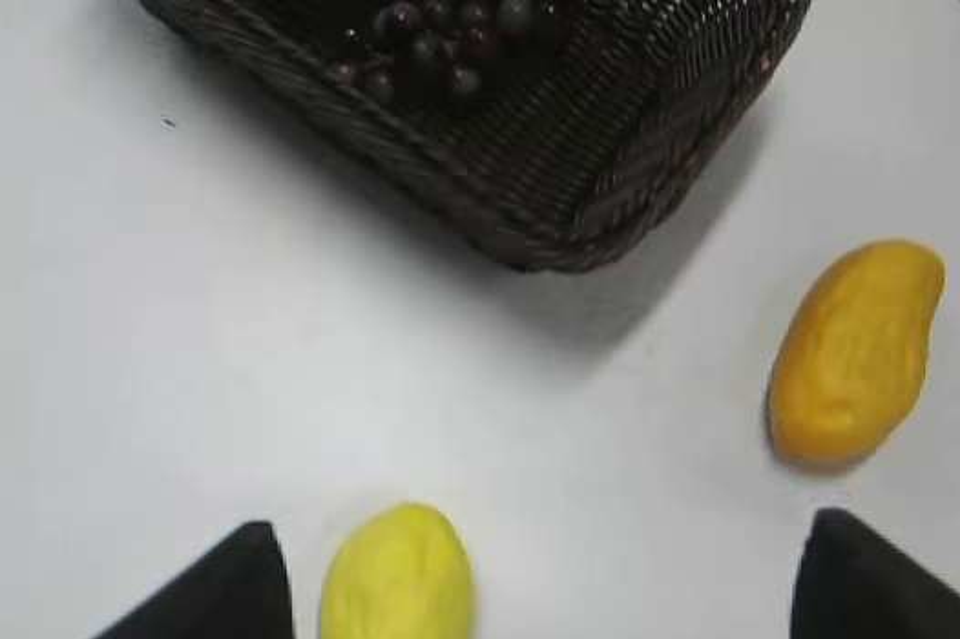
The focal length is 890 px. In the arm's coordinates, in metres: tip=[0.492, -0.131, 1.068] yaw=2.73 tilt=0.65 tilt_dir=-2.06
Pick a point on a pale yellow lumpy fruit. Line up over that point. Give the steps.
Pale yellow lumpy fruit: at (398, 588)
Going straight down, the gripper lands at: (503, 603)
Offset right in the image: about -0.040 m
Offset up in the image: about 0.006 m
Image right, in the arm's axes = (cos(yaw), sin(yaw)) = (cos(2.73), sin(2.73)) = (-0.916, 0.400)
Image up, in the arm's axes = (-sin(yaw), cos(yaw)) = (-0.400, -0.916)
Move = offset right * image right + offset up * image up = -0.040 * (-0.916, 0.400) + 0.006 * (-0.400, -0.916) = (0.034, -0.021) m
New position = tip + move = (0.492, -0.131) + (0.034, -0.021) = (0.526, -0.152) m
Length of the move = sqrt(0.034^2 + (-0.021)^2) = 0.040 m
Lined up before the move (within 0.02 m)? 0.040 >= 0.02, so no
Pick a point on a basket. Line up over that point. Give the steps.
Basket: at (573, 159)
Going straight down, the gripper lands at: (503, 603)
Offset right in the image: about 0.035 m
Offset up in the image: about 0.210 m
Image right, in the arm's axes = (cos(yaw), sin(yaw)) = (cos(2.73), sin(2.73)) = (-0.916, 0.400)
Image up, in the arm's axes = (-sin(yaw), cos(yaw)) = (-0.400, -0.916)
Move = offset right * image right + offset up * image up = 0.035 * (-0.916, 0.400) + 0.210 * (-0.400, -0.916) = (-0.116, -0.178) m
New position = tip + move = (0.492, -0.131) + (-0.116, -0.178) = (0.376, -0.309) m
Length of the move = sqrt((-0.116)^2 + (-0.178)^2) = 0.212 m
Lined up before the move (within 0.02 m)? 0.212 >= 0.02, so no
